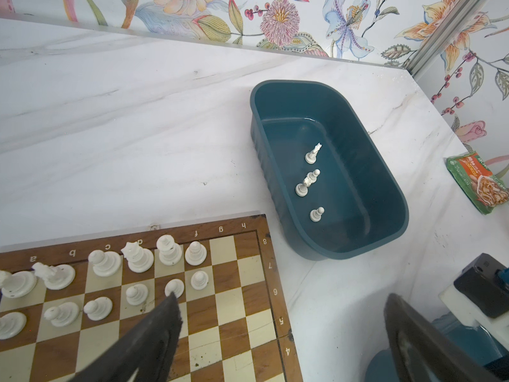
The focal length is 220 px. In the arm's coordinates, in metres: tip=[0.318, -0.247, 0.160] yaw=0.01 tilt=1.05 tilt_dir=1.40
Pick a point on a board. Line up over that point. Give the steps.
Board: pixel (236, 343)
Spot straight below the gripper: (237, 320)
Error right in the image ≈ 0.000 m
Error up in the image ≈ -0.017 m
Image right, in the arm's axes = (cos(yaw), sin(yaw)) = (cos(0.01), sin(0.01)) = (1.000, 0.010)
Image up, in the arm's axes = (-sin(yaw), cos(yaw)) = (-0.010, 1.000)
Move = error right × image right + error up × image up = 0.000 × (1.000, 0.010) + (-0.017) × (-0.010, 1.000) = (0.000, -0.017) m
Target = tip + move = (0.318, -0.247) + (0.000, -0.017) = (0.318, -0.264) m
Distance to move = √(0.000² + (-0.017)²) = 0.017 m
Lined up before the move (within 0.02 m)? 0.017 < 0.02, so yes
